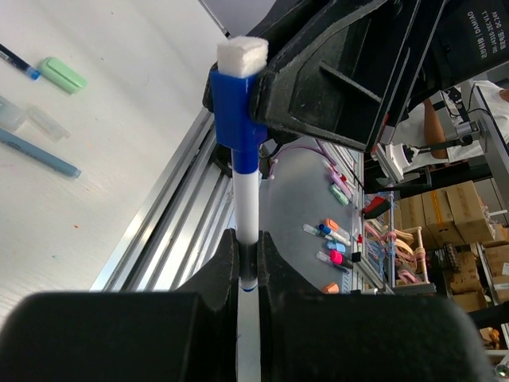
Give the pixel coordinates of a white pen.
Answer:
(247, 210)
Do you see a green cap anywhere? Reply YES or NO.
Answer:
YES.
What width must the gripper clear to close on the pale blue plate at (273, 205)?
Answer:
I can't spot any pale blue plate.
Locate a dark blue pen cap with one point.
Answer:
(237, 111)
